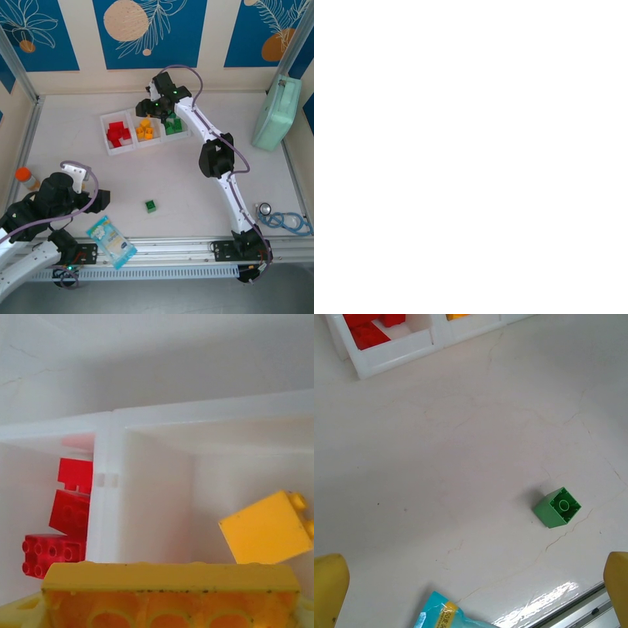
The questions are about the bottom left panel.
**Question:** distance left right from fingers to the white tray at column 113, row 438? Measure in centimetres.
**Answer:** left by 2.9 cm

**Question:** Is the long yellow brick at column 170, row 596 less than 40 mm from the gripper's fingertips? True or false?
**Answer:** true

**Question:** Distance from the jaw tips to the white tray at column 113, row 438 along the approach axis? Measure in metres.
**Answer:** approximately 0.081 m

